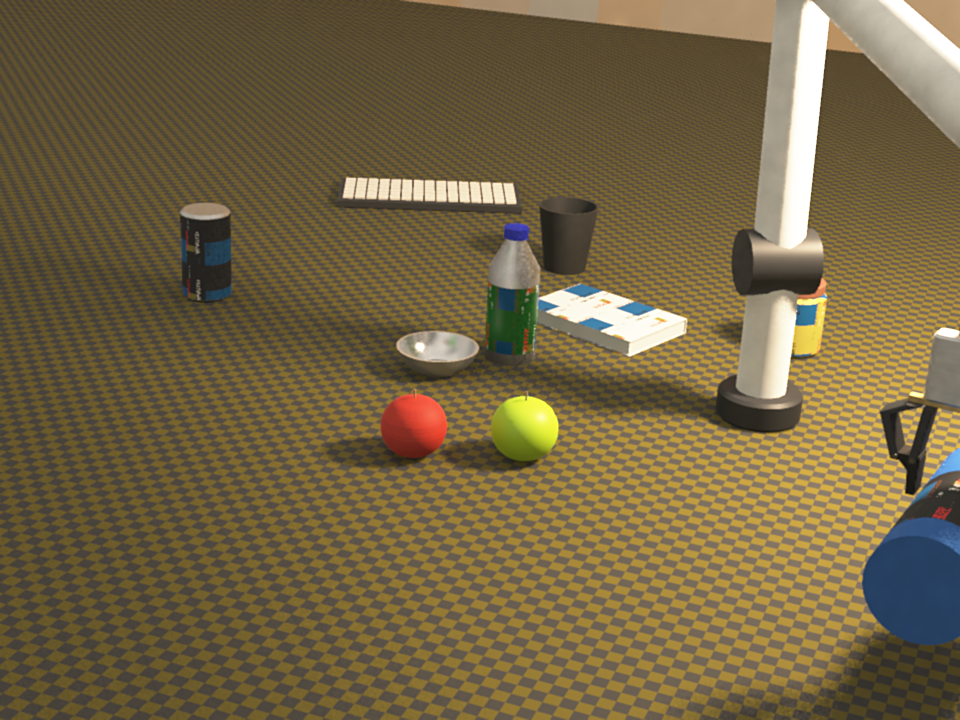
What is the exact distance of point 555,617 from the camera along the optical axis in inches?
53.34

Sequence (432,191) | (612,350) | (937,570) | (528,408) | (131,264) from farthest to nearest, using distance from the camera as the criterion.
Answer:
1. (432,191)
2. (131,264)
3. (612,350)
4. (528,408)
5. (937,570)

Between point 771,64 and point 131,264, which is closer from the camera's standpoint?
point 771,64

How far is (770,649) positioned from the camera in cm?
132.3

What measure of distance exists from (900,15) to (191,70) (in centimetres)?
227.3

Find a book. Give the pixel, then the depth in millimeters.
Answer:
[608, 319], 1996 millimeters

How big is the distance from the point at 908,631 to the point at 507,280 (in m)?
0.805

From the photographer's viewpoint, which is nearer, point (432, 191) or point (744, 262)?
point (744, 262)

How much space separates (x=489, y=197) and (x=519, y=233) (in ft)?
2.222

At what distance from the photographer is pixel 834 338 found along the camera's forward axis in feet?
6.649

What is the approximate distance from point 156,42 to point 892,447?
2.756 meters

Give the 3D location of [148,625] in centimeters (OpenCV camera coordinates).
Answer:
(-28.6, 22.9, 131.3)

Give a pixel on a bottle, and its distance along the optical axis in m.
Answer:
(512, 300), 1.854 m

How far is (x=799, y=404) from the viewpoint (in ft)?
5.727

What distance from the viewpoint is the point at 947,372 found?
124.0cm

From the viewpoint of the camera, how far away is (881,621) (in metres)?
1.169

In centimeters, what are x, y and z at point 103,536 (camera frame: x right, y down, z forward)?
(-35.9, 16.8, 145.2)

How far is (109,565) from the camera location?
1403 mm

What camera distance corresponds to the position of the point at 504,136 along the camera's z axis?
2957mm
